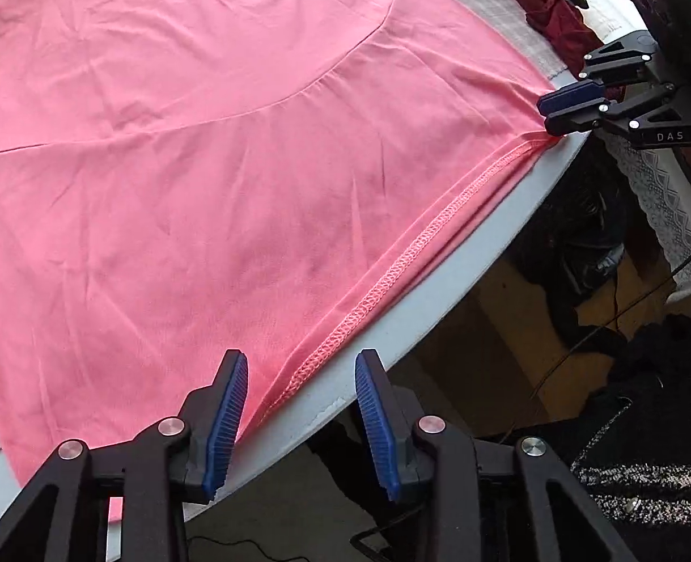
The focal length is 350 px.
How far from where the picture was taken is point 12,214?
118 mm

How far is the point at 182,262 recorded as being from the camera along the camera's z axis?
0.14 metres

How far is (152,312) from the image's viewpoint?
0.13 m

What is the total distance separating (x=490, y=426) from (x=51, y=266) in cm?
100.0

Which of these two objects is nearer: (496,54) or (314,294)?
(314,294)

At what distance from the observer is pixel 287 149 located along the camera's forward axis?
165 mm

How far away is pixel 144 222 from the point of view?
0.14 m

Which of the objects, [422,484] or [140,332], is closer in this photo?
[422,484]

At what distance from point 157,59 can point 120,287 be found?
14.4 centimetres

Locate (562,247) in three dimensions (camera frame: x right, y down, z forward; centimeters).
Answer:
(67.3, -9.4, 92.3)

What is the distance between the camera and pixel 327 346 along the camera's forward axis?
151mm

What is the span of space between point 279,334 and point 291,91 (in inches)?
5.23

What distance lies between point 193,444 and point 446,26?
0.32 m

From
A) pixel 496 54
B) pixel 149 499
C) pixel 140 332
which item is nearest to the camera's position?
pixel 149 499

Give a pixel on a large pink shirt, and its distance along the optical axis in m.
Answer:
[206,121], 0.158 m

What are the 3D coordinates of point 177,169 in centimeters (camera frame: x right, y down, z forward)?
(-8.0, -5.4, 14.9)

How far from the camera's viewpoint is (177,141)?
152mm

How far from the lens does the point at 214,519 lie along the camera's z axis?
30.79 inches
